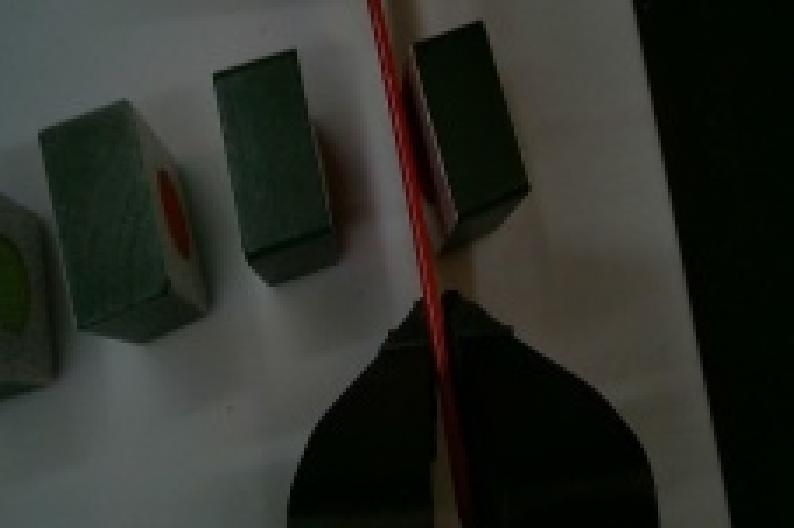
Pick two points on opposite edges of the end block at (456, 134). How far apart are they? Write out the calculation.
Physical size ≈ 1.9 cm
Edges: (426, 143), (510, 120)
Apparent size = sqrt((510 - 426)^2 + (143 - 120)^2) = 87 px
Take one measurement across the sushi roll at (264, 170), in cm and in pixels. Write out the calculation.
Physical size ≈ 2.0 cm
Edges: (232, 177), (321, 160)
Apparent size = sqrt((321 - 232)^2 + (177 - 160)^2) = 91 px
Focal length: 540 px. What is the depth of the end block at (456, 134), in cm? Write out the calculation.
Depth = focal length * physical size / apparent size = 540 * 1.9 / 87 = 11.8 cm
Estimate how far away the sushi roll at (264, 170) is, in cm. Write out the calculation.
Depth = focal length * physical size / apparent size = 540 * 2.0 / 91 = 11.9 cm
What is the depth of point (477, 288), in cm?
15.7
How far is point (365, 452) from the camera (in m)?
0.079
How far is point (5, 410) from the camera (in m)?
0.142
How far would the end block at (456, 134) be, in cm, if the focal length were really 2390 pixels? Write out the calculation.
Depth = focal length * physical size / apparent size = 2390 * 1.9 / 87 = 52.2 cm
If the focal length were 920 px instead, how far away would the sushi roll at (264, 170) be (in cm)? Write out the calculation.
Depth = focal length * physical size / apparent size = 920 * 2.0 / 91 = 20.2 cm
